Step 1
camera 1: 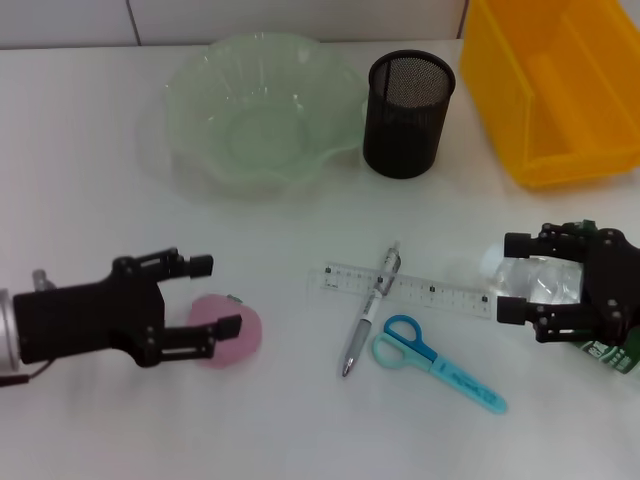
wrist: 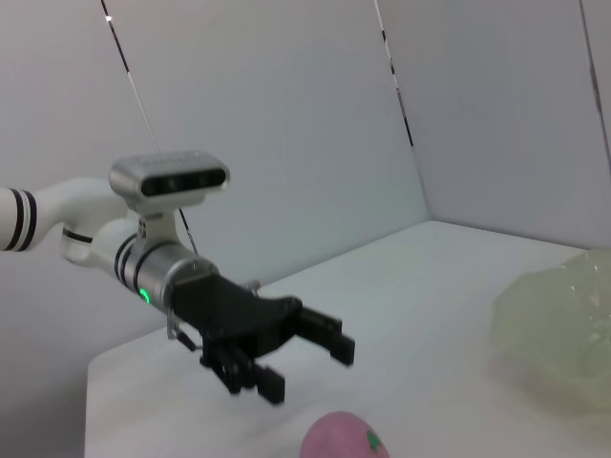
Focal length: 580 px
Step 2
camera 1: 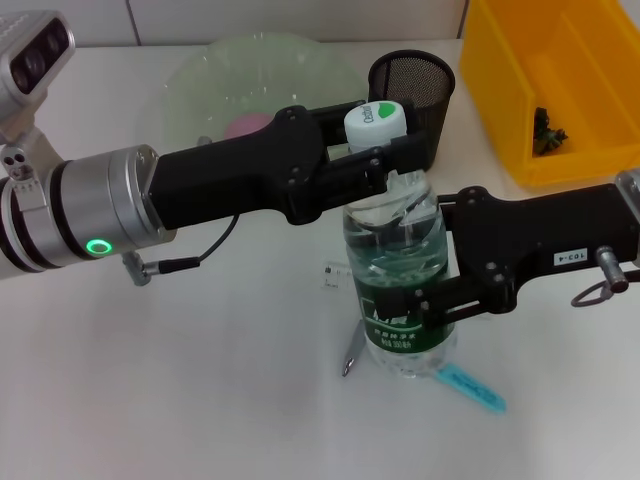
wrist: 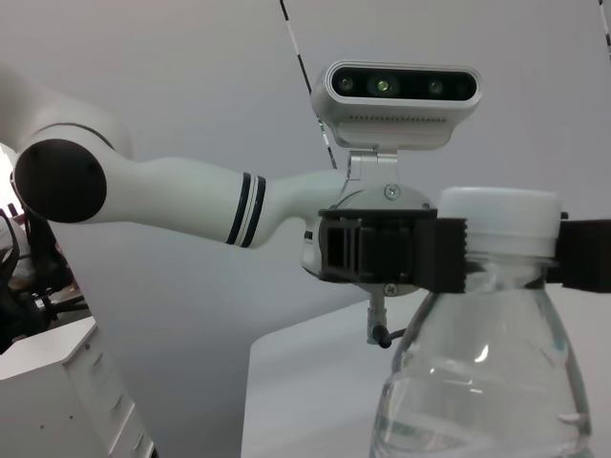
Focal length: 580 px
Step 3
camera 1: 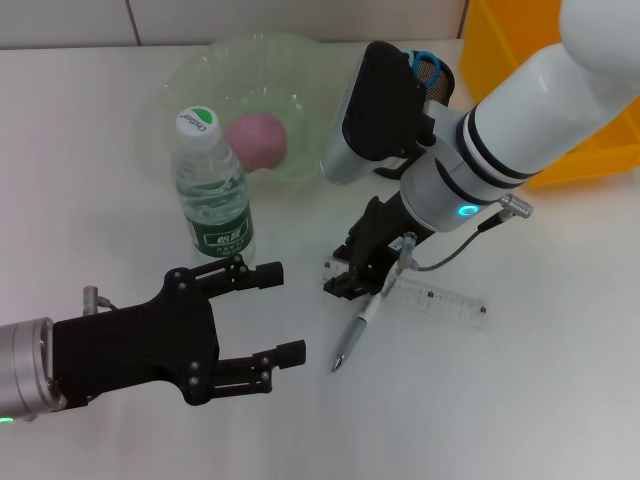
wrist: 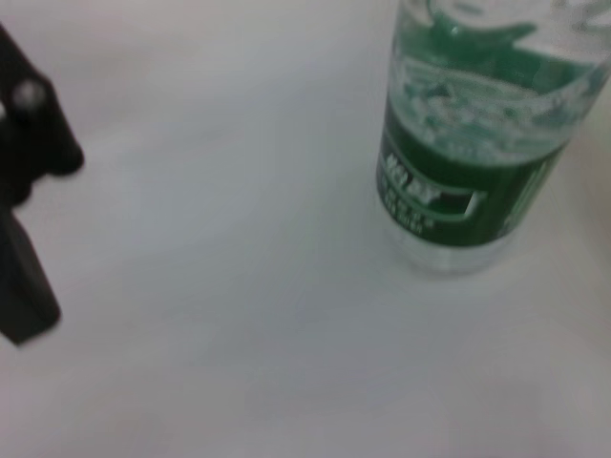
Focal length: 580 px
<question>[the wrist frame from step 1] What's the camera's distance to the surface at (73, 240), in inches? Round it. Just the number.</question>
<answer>22</answer>
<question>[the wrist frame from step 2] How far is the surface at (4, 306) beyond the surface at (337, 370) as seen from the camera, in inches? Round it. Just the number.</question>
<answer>79</answer>
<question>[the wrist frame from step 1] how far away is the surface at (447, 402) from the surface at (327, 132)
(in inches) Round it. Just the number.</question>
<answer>22</answer>
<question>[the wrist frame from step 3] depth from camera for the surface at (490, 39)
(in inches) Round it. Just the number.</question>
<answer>5</answer>
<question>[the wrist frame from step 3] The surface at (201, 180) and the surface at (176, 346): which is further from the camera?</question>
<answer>surface at (201, 180)</answer>
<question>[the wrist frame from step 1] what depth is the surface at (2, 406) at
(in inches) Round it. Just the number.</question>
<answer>33</answer>
